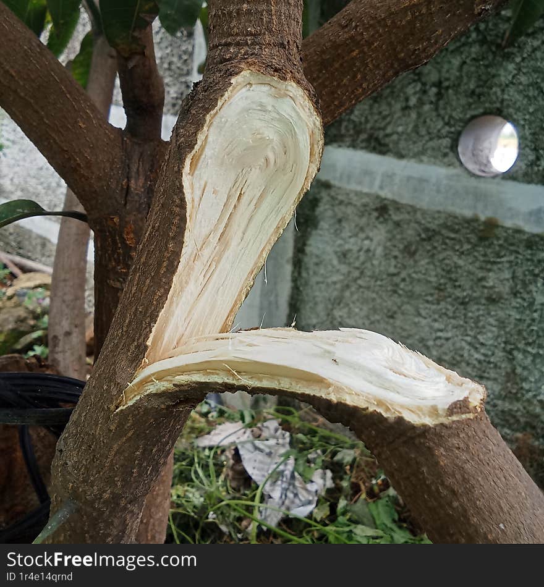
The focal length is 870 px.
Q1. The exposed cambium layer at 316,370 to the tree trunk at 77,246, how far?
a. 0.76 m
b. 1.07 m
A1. a

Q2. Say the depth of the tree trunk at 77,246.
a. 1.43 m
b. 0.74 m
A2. a

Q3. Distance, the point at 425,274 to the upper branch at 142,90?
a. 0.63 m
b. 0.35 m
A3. a

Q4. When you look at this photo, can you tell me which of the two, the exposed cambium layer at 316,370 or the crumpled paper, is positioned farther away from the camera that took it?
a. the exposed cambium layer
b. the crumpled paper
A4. b

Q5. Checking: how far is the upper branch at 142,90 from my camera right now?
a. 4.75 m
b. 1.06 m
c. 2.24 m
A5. b

